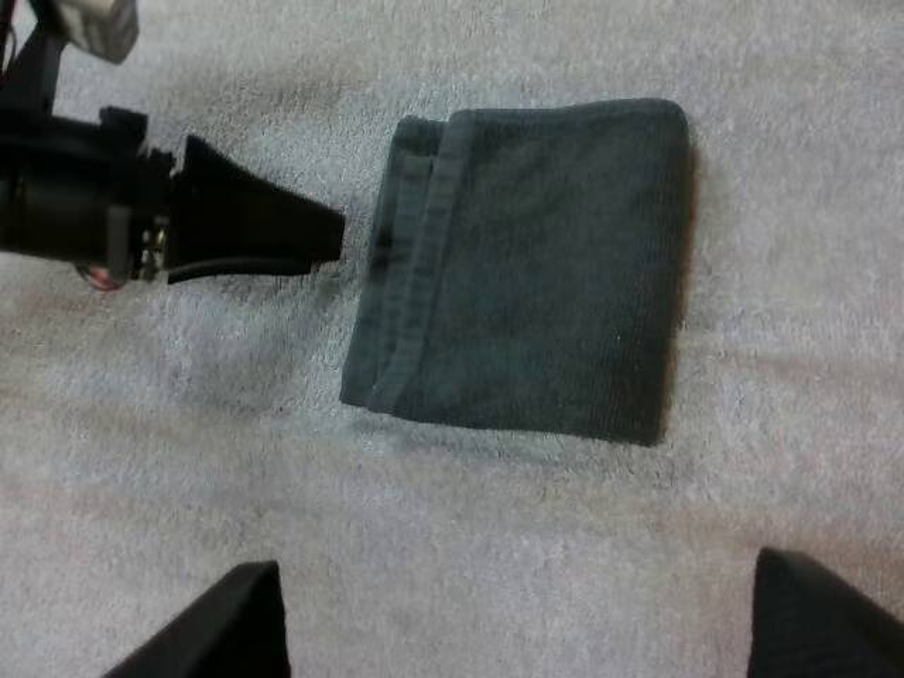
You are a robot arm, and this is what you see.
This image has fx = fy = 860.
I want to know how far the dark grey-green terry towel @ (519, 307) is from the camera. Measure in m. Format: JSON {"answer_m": 0.367}
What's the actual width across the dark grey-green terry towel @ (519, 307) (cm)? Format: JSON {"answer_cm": 14.0}
